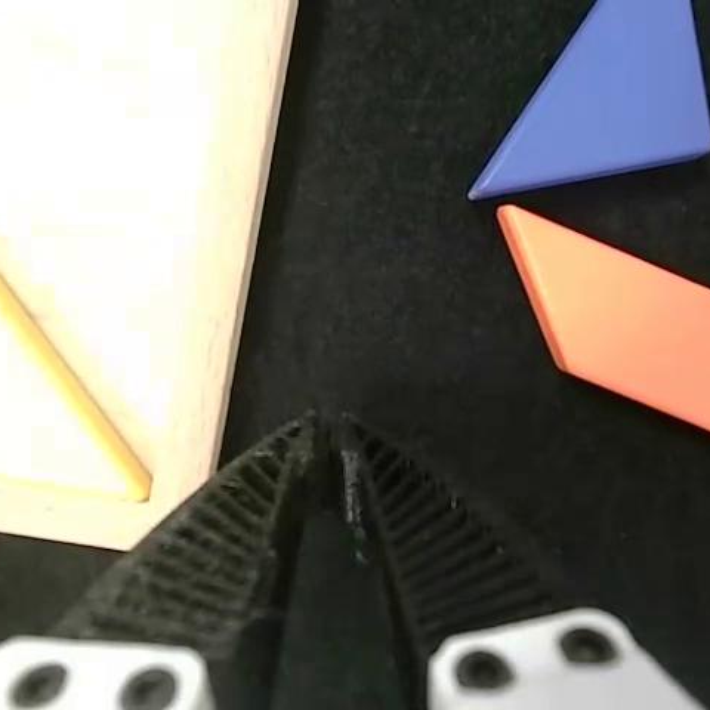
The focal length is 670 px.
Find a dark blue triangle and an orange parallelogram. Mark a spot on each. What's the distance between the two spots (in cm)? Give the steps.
Dark blue triangle: pixel (614, 102), depth ≈ 13.1 cm
Orange parallelogram: pixel (645, 333), depth ≈ 13.4 cm
Gap in the image plane ≈ 4.6 cm
Depth gap = 13.4 − 13.1 = 0.3 cm
Total distance = √(gap in the image plane² + depth gap²) = √(4.6² + 0.3²) = 4.6 cm
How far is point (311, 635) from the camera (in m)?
0.14
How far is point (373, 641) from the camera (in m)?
0.14
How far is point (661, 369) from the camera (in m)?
0.14
